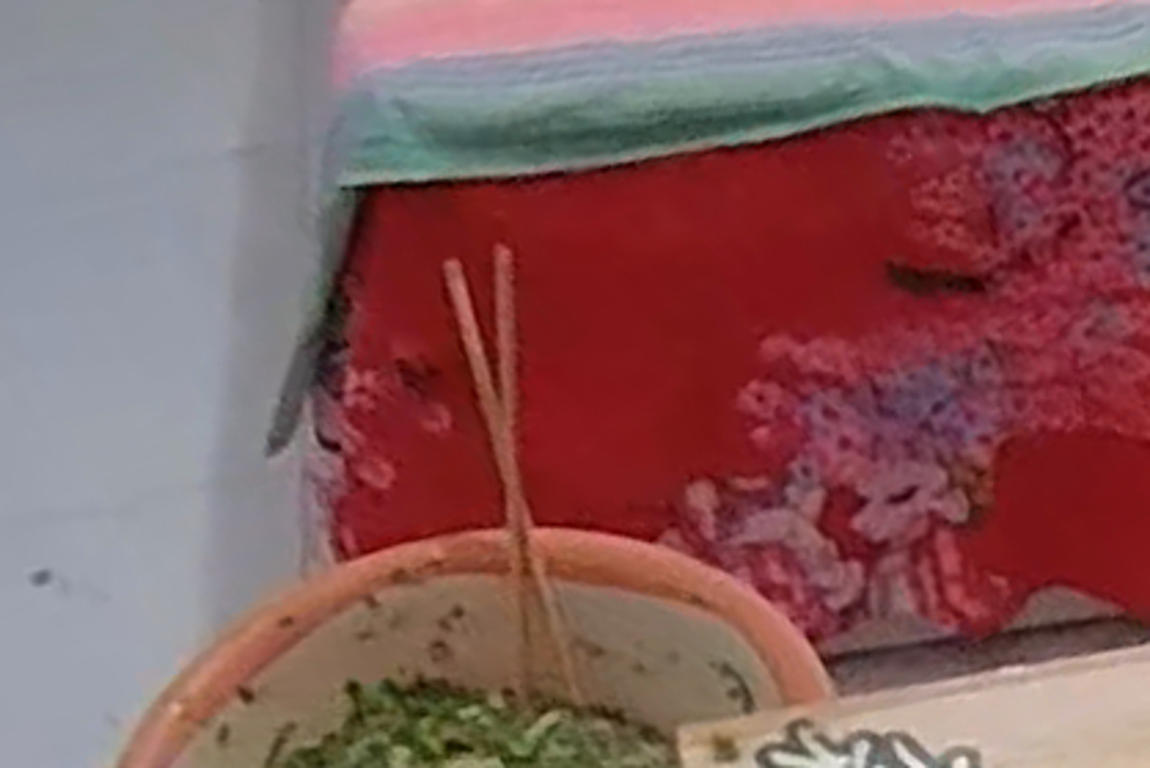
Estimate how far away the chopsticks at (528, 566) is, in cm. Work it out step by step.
Endpoints: (494, 248), (567, 703)
Real size ≈ 21.4 cm
Size in the image = √((567 - 494)² + (703 - 248)²) = 461 px
Focal length ≈ 1860 px
Depth = focal length × real size / size in the image = 1860 × 21.4 / 461 = 86.3 cm
